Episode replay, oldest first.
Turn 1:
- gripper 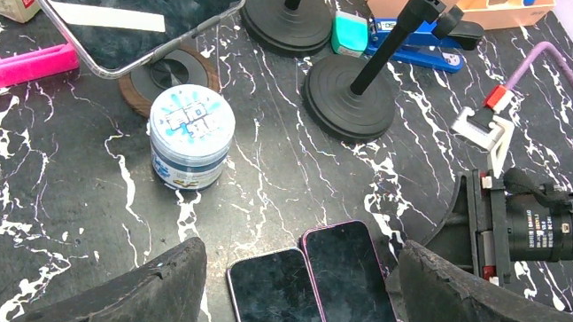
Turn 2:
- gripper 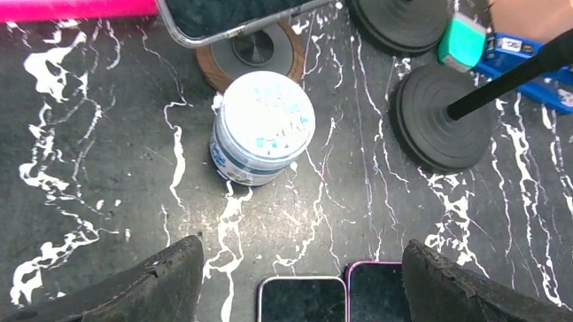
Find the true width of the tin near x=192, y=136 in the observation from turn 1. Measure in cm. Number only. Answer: 6
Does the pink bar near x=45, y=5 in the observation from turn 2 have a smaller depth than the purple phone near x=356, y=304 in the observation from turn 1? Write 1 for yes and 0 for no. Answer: 1
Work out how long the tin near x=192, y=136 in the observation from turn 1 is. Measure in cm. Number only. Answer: 9
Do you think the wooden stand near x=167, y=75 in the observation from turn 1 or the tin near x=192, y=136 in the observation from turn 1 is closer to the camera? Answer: tin
